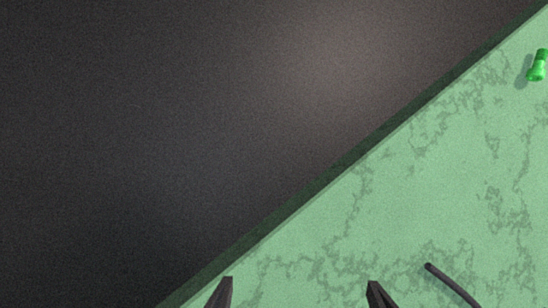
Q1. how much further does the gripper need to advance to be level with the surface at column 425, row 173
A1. 12.7 centimetres

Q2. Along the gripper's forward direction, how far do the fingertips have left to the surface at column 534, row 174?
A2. 16.5 centimetres

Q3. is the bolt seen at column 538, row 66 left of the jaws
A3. No

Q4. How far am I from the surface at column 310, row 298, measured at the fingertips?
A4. 10.4 centimetres

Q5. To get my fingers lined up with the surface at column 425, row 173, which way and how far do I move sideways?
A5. Right by 10.1 centimetres

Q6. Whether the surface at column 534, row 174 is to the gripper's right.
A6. Yes

